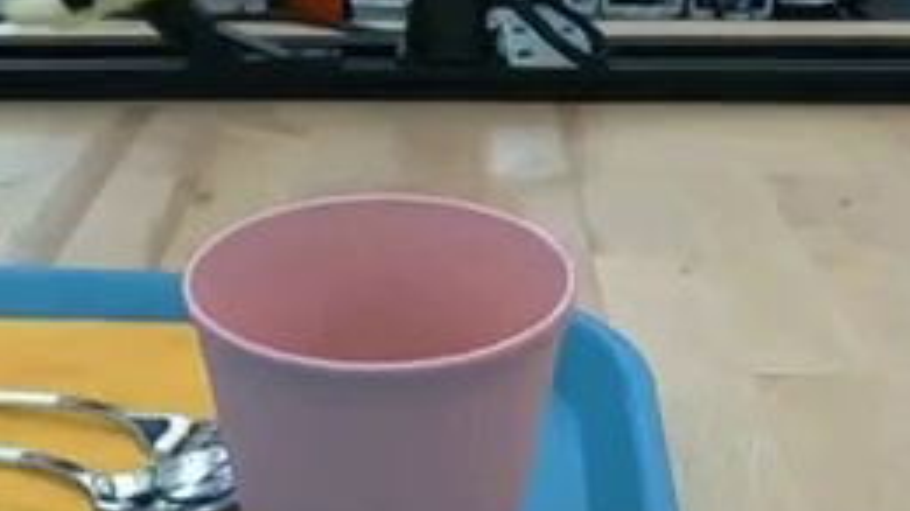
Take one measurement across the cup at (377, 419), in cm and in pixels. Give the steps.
Real size ≈ 6.7 cm
Opposite edges: (233, 455), (552, 376)
Apparent size = √((552 − 233)² + (455 − 376)²) = 329 px
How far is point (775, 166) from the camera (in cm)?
55.5
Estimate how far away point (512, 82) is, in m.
0.637
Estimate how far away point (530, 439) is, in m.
0.235
